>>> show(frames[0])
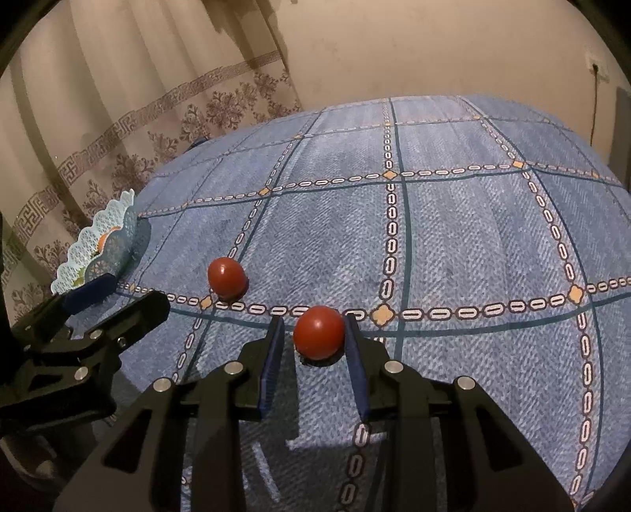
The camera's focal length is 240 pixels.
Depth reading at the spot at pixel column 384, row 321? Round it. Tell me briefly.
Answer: It's roughly 5 inches from the lens.
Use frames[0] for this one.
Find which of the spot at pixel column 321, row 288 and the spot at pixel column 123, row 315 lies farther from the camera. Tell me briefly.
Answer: The spot at pixel column 321, row 288.
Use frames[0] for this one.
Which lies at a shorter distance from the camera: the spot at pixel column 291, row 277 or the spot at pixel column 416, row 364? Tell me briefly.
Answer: The spot at pixel column 416, row 364.
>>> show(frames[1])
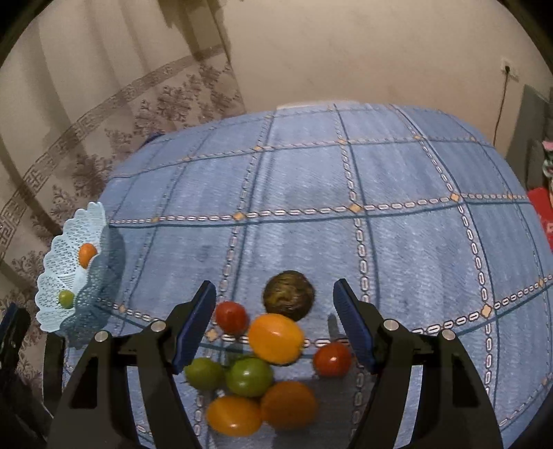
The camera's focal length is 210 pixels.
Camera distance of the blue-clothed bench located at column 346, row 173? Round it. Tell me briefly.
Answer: Its depth is about 10 inches.
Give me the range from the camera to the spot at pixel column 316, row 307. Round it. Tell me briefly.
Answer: It's 6 inches away.
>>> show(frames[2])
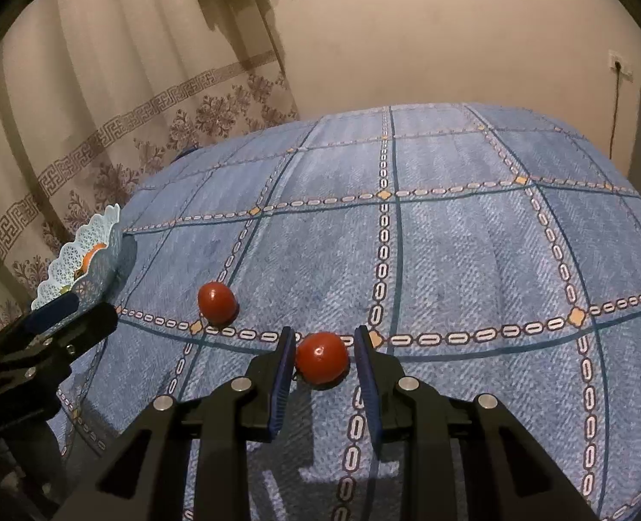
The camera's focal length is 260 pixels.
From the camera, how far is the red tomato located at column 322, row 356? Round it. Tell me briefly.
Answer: I'd estimate 5 inches.
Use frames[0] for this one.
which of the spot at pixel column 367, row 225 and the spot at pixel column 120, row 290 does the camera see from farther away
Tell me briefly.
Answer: Farther: the spot at pixel column 120, row 290
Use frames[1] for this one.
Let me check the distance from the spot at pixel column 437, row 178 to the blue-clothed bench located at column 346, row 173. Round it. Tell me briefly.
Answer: Approximately 5 inches.
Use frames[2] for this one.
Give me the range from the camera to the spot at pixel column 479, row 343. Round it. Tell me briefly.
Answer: Close to 5 inches.
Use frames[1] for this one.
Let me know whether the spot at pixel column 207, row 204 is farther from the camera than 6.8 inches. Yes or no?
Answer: yes
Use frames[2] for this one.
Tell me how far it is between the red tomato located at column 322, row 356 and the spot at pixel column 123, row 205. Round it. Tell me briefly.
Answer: It's about 23 inches.
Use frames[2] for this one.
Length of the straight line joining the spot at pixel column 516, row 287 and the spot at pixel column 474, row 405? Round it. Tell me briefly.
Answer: About 4 inches, straight-line.
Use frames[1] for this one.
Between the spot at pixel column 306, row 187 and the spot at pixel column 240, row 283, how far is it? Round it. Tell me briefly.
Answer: Straight line: 5 inches.
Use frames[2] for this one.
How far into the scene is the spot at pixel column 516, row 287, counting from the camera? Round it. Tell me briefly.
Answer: Roughly 5 inches.
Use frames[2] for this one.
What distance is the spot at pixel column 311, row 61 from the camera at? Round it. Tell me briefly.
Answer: I'd say 33 inches.
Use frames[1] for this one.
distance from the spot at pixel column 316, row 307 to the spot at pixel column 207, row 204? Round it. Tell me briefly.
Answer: Looks like 7 inches.
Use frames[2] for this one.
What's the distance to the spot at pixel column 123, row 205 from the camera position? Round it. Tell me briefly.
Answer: I'd say 18 inches.
